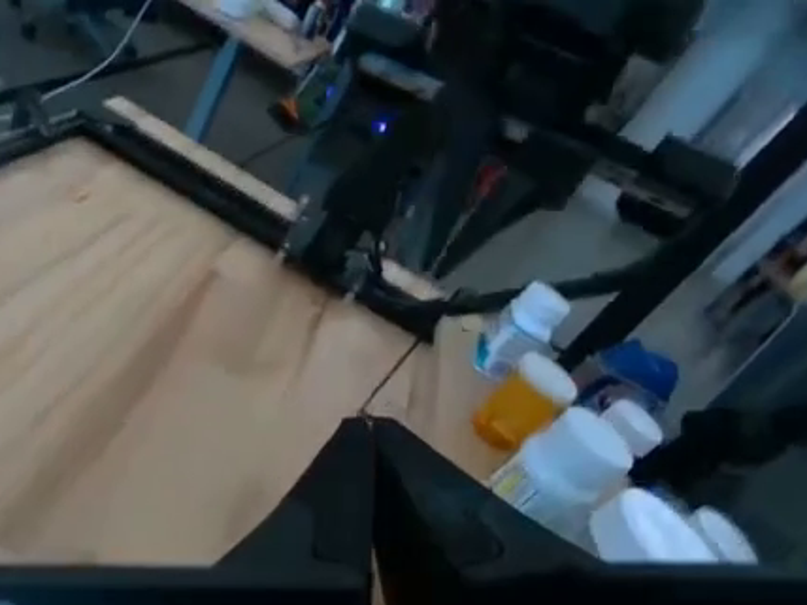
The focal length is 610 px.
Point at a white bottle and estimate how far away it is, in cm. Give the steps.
Pixel: (519, 332)
Opposite edges: (484, 375), (560, 299)
Size in the image = sqrt((560 - 484)^2 + (375 - 299)^2) = 107 px
True size ≈ 8.9 cm
Distance from the camera = focal length * true size / size in the image = 610 * 8.9 / 107 = 50.7 cm
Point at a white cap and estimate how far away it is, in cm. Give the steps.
Pixel: (647, 436)
Opposite edges: (614, 402), (653, 448)
Size in the image = sqrt((653 - 614)^2 + (448 - 402)^2) = 60 px
True size ≈ 3.9 cm
Distance from the camera = focal length * true size / size in the image = 610 * 3.9 / 60 = 39.6 cm
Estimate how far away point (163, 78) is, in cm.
376.2
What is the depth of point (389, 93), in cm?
30.4
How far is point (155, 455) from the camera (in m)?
0.491
